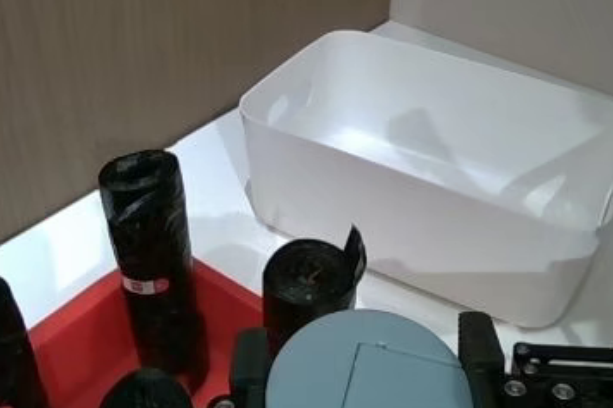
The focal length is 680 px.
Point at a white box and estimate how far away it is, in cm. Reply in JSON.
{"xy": [477, 176], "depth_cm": 67.0}
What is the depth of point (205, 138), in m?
0.703
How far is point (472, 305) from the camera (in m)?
0.514
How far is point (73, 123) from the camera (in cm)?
58.0
